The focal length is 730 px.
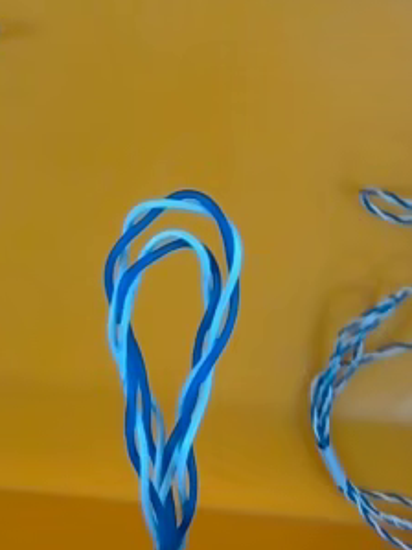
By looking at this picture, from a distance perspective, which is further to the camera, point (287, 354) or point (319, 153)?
point (287, 354)

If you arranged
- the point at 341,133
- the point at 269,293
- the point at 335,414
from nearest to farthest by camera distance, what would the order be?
the point at 341,133 → the point at 269,293 → the point at 335,414

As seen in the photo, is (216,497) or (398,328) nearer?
(398,328)

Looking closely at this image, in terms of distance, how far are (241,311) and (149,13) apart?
0.329 feet

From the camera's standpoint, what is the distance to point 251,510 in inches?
11.09

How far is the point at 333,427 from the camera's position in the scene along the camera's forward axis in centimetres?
26.8

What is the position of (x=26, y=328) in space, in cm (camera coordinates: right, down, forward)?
(-6.1, 1.8, 24.4)

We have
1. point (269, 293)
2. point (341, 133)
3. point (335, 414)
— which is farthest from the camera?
point (335, 414)

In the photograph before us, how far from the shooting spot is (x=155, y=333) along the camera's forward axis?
0.247 meters

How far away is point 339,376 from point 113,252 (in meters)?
0.091

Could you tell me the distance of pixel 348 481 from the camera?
0.272 m

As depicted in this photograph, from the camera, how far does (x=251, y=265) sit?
240 mm

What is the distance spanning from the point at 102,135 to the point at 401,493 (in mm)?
177

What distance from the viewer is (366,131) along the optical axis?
0.224 m

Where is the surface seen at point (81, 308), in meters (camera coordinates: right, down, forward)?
(-0.042, 0.011, 0.242)

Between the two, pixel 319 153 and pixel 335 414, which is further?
pixel 335 414

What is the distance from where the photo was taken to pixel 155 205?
0.740 feet

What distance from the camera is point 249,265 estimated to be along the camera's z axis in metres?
0.239

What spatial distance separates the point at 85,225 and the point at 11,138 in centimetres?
3.5

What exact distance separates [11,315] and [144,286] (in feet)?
0.150

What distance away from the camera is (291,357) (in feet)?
0.836

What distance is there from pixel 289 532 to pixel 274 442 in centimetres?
4.0

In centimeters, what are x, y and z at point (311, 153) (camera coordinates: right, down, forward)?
(3.3, -3.8, 22.6)
